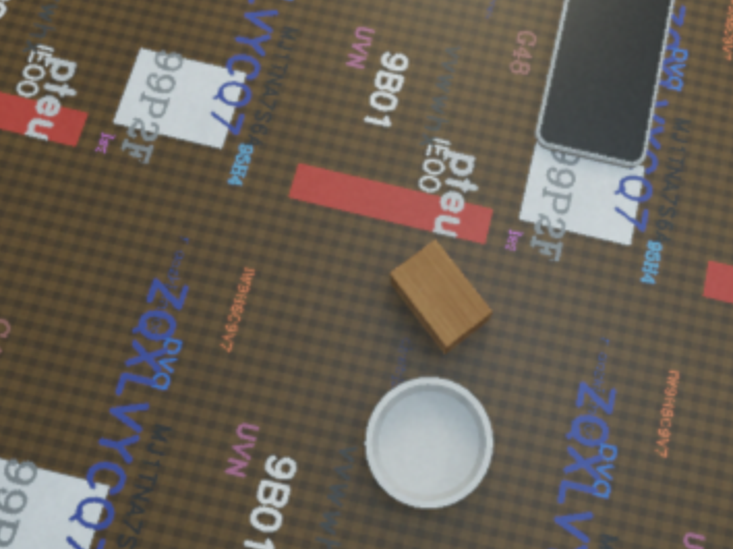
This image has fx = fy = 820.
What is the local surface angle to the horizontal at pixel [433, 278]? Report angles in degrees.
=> about 0 degrees
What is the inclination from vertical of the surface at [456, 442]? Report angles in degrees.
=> about 90 degrees
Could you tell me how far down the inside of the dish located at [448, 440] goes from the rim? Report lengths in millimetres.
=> about 17 millimeters
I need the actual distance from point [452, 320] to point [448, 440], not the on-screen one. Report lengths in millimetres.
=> about 72 millimeters
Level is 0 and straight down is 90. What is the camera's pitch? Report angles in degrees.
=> about 77 degrees
